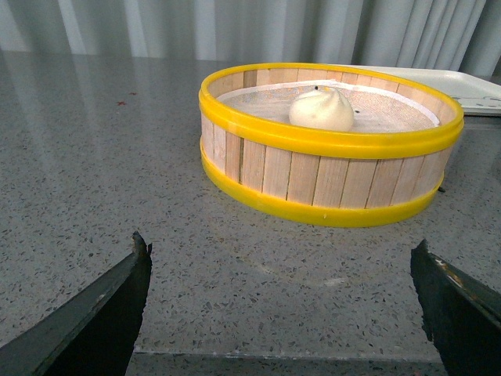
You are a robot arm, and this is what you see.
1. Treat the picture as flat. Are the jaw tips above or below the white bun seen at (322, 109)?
The jaw tips appear below the white bun seen at (322, 109) in the picture.
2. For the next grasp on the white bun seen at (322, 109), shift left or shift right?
Going by the photo, right.
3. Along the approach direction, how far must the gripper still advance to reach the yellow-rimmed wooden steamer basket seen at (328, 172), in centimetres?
Something like 9.6 cm.
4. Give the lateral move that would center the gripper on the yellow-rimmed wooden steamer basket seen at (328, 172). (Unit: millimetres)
Looks like 40 mm to the right.
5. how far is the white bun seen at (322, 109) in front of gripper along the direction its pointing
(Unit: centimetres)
18.7 cm ahead.
